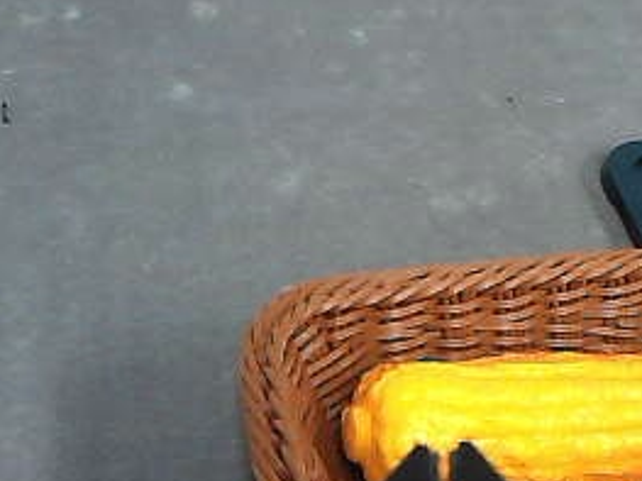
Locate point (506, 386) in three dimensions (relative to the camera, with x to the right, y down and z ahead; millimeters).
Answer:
(58, 46, 342)

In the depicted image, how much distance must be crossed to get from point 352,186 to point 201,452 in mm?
155

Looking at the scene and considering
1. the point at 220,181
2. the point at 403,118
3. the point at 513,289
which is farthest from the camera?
the point at 403,118

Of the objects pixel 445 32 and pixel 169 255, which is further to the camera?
pixel 445 32

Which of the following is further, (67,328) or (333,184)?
(333,184)

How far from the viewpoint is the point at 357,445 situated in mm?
341

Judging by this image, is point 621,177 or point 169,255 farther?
point 621,177

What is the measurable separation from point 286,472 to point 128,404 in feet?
0.372

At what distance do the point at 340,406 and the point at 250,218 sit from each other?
0.136m

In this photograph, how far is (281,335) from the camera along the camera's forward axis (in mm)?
346

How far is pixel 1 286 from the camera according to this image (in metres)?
0.449

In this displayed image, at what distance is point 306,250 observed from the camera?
1.546 ft

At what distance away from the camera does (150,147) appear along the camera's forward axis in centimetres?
51.5

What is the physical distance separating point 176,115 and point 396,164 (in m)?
0.106

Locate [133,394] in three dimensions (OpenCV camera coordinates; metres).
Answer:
(-0.067, 0.055, 0.412)

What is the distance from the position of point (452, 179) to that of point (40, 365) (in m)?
0.198

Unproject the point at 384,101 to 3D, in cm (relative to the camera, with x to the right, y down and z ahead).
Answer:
(3.1, -7.0, 55.1)

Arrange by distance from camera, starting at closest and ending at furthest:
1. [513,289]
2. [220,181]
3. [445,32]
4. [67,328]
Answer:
1. [513,289]
2. [67,328]
3. [220,181]
4. [445,32]

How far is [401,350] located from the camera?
377mm

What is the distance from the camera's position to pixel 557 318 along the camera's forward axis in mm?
384

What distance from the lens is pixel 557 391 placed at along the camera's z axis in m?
0.343

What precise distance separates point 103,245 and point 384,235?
0.380ft

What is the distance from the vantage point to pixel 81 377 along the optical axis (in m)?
0.417
